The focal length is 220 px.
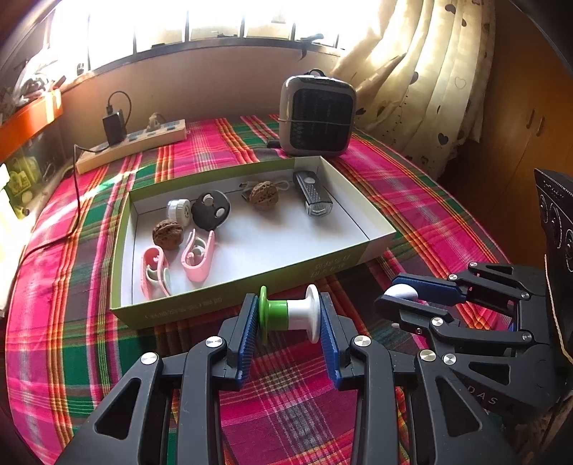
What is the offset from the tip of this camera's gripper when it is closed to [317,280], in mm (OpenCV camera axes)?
(27, -2, 56)

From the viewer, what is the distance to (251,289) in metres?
0.150

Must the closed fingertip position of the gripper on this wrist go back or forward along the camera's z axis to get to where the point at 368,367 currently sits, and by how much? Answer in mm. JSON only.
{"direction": "back", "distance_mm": 67}

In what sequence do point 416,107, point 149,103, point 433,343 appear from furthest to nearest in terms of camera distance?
point 416,107 → point 149,103 → point 433,343

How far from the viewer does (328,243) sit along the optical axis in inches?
8.45

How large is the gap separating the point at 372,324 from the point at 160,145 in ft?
1.467

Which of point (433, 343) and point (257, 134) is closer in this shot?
point (433, 343)

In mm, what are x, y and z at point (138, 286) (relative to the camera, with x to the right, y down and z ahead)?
(-129, 37, 158)

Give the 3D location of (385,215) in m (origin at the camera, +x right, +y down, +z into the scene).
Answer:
(0.125, -0.036, 0.260)

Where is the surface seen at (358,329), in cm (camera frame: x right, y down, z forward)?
(5.7, 6.8, 15.9)

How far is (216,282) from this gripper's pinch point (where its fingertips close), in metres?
0.071

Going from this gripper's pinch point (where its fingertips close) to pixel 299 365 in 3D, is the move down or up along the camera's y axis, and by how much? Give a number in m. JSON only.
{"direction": "down", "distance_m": 0.051}

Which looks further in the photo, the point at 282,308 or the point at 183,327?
the point at 183,327

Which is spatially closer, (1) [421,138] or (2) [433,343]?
(2) [433,343]

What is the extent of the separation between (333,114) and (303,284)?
255 mm

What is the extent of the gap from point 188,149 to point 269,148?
143 mm

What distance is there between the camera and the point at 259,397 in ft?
0.392

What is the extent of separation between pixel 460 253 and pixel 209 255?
30.4 centimetres

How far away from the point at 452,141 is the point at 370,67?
1.570 ft

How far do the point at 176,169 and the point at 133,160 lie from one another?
0.127m

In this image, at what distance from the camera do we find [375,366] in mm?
63

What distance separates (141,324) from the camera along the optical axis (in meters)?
0.132

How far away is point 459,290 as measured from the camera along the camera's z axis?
11.7 cm

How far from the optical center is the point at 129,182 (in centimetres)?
26.1

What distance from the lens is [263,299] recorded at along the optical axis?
0.357 ft

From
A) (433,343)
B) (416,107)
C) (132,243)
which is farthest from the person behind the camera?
(416,107)

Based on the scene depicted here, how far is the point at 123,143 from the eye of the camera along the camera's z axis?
1.026 feet
